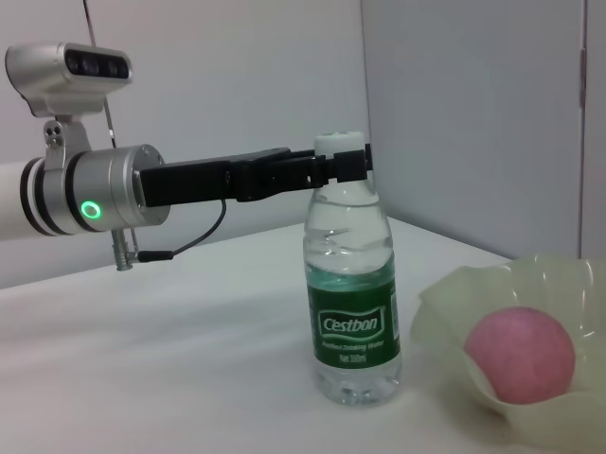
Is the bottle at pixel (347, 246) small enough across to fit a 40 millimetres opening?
No
